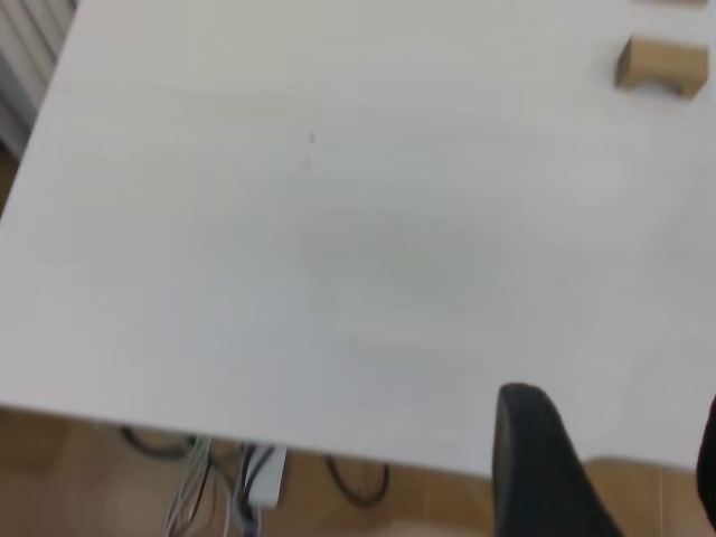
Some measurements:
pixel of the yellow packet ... not in this picture
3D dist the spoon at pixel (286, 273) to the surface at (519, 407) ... spoon not visible
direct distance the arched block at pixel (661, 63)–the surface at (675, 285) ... 17.3 cm
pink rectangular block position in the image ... not found
